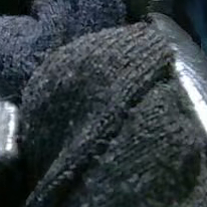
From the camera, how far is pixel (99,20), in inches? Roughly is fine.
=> 3 in
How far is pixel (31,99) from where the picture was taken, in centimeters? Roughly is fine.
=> 6 cm
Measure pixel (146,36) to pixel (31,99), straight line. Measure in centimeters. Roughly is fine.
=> 2 cm
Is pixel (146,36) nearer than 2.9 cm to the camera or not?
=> Nope
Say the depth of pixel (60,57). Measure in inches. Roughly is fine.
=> 2 in
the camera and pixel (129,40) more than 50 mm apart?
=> Yep
